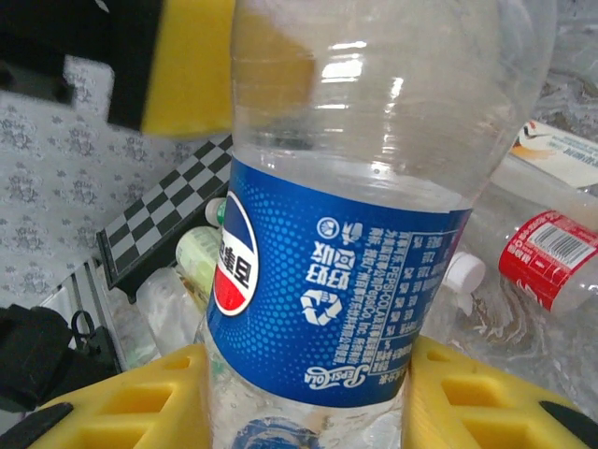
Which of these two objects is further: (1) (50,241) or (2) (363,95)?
(1) (50,241)

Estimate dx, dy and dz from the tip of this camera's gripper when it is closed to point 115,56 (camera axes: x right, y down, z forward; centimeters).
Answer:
(-6.5, -9.4, 3.2)

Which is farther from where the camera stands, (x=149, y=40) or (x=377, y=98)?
(x=149, y=40)

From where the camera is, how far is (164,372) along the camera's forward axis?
7.5 centimetres

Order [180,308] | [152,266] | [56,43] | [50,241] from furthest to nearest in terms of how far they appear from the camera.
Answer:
1. [50,241]
2. [152,266]
3. [180,308]
4. [56,43]

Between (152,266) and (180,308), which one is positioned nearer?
(180,308)

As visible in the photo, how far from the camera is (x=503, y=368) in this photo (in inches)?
10.38

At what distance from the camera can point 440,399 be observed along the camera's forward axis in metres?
0.063

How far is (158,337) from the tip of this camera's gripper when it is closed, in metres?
0.403

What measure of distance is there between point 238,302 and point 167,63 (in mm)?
87

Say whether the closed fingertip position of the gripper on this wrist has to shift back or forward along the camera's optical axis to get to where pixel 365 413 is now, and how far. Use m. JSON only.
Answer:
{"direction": "back", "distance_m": 0.019}

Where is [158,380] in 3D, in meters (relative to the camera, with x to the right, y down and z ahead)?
(-0.028, 0.031, 0.072)

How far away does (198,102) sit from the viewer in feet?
0.395

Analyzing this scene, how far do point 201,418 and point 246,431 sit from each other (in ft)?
0.040

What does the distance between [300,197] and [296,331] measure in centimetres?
2.5

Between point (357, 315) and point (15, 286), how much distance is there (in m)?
0.759

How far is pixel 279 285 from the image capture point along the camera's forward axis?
0.221 ft

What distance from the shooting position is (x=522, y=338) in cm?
27.0

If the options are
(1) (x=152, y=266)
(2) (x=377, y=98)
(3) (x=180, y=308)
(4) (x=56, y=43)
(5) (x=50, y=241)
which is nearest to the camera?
(2) (x=377, y=98)

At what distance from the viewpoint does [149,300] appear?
47.7 centimetres

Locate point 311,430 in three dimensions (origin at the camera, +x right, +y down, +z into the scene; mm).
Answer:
(2, 43, 76)

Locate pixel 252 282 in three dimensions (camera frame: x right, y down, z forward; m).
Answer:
(-0.009, 0.011, 0.071)

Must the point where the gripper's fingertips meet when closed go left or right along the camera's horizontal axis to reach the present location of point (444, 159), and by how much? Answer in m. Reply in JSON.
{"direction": "right", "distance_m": 0.024}

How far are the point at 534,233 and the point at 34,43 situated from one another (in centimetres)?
29.1

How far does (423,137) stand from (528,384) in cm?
5.0

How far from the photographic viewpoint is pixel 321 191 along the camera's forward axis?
61mm

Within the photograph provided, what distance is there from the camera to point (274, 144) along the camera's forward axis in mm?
69
